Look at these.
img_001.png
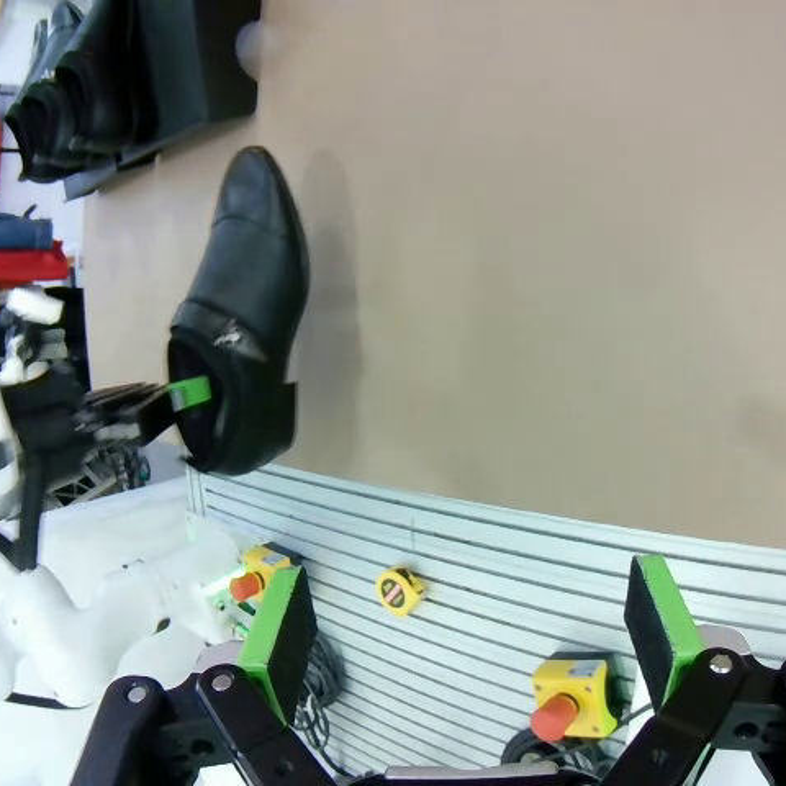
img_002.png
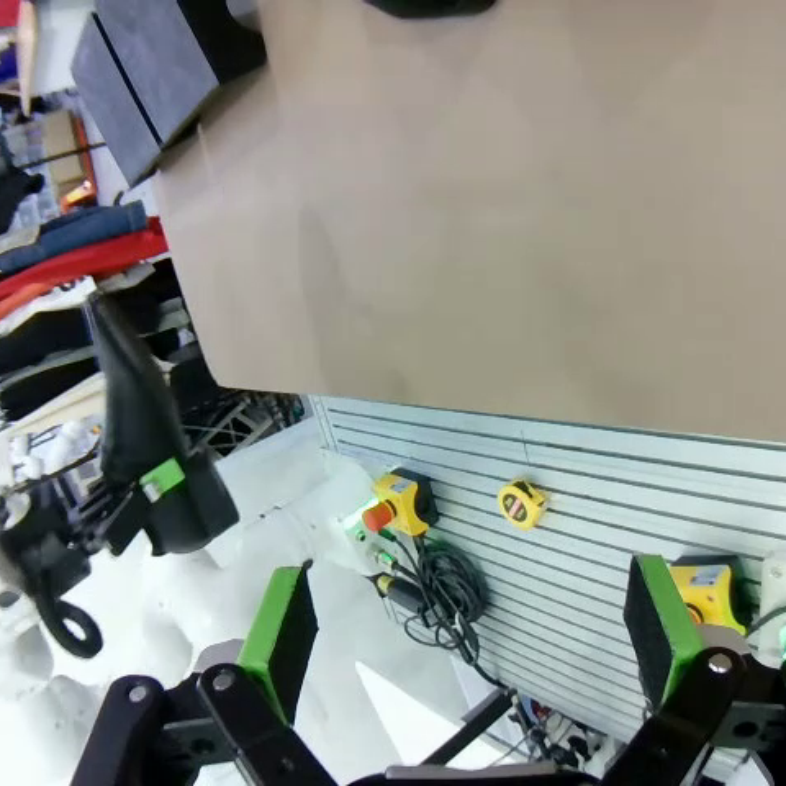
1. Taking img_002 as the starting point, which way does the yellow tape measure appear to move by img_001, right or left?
left
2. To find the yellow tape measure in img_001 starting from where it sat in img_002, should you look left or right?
left
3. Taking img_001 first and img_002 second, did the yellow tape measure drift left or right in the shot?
right
